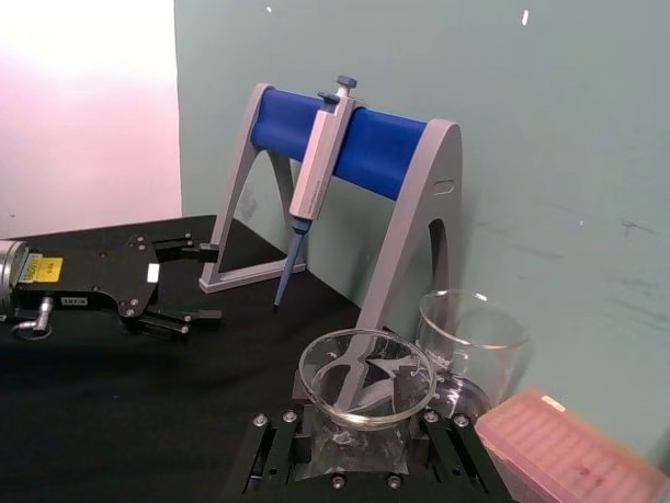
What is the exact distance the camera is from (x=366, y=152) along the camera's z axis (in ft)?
1.30

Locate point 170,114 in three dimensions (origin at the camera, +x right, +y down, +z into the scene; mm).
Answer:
(-387, -323, 1011)

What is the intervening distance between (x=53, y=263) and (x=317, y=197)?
0.23 metres

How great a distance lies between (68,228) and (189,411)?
2.564 feet

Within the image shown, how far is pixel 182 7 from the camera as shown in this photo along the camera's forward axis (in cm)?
90.0

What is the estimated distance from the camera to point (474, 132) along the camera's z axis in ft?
1.37

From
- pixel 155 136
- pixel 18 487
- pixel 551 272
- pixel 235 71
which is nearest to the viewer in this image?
pixel 18 487

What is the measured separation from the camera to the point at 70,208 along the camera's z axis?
0.96 metres

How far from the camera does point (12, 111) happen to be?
0.84 meters

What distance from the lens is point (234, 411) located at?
1.308ft

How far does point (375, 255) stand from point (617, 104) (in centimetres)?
31.5

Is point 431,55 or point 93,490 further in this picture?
point 431,55

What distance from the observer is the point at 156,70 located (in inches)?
37.59

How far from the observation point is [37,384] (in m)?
0.40

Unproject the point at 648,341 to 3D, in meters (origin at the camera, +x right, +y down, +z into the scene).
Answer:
(0.242, 0.070, 0.330)

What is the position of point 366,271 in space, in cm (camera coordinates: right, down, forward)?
(4.3, 2.7, 58.3)

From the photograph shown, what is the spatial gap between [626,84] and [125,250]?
0.41 metres

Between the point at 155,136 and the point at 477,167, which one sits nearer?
the point at 477,167

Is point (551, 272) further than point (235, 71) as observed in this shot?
No

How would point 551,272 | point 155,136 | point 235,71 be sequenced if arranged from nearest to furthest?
point 551,272
point 235,71
point 155,136

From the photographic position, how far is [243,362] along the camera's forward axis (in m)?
0.47

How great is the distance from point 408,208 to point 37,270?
0.29 m

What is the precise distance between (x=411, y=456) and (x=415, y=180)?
240mm
